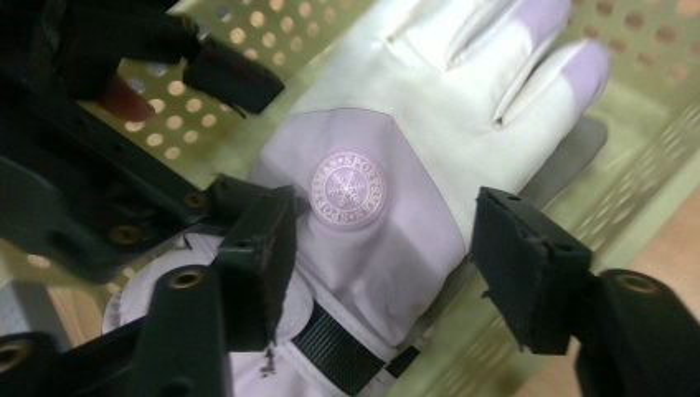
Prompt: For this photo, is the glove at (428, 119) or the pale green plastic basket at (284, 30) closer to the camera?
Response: the glove

